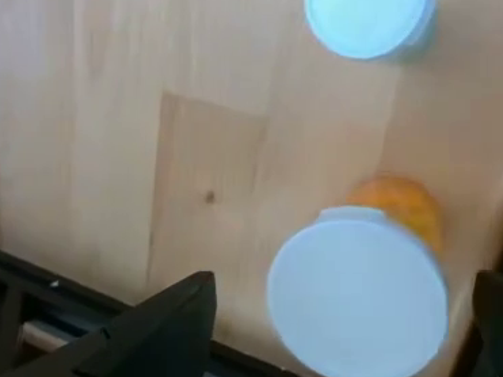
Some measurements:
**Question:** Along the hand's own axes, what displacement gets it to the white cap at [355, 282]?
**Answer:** Right: 0.3cm / up: 0.5cm / back: 0.4cm.

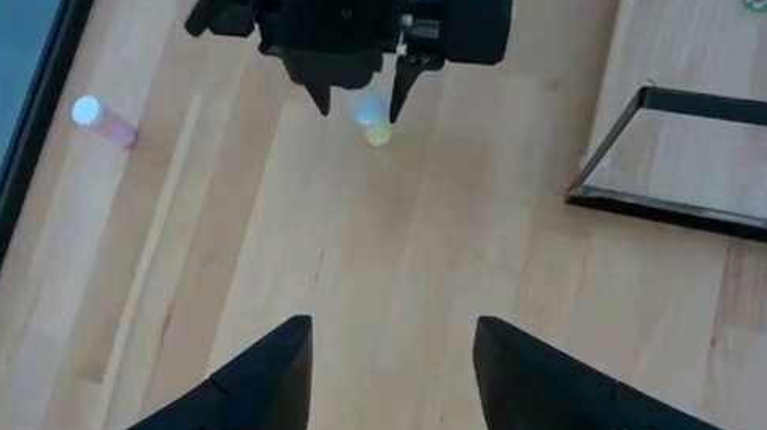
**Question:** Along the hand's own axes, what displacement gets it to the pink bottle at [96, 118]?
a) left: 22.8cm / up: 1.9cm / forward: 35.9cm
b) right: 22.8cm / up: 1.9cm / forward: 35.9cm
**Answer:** a

